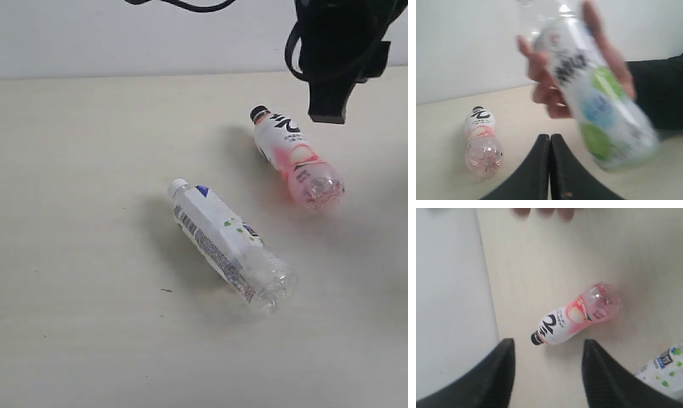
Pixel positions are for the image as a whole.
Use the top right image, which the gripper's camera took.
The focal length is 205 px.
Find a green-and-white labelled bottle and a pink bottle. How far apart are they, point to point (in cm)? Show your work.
Green-and-white labelled bottle: pixel (595, 100), depth ~ 13.6 cm
Pink bottle: pixel (482, 138), depth ~ 36.6 cm
Difference in the image plane ~ 16.7 cm
Depth difference = 36.6 - 13.6 = 23.0 cm
Distance = sqrt(difference in the image plane**2 + depth difference**2) = sqrt(16.7**2 + 23.0**2) = 28.4 cm
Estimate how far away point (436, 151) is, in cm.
46.4
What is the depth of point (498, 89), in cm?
70.8
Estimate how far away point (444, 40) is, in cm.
59.6
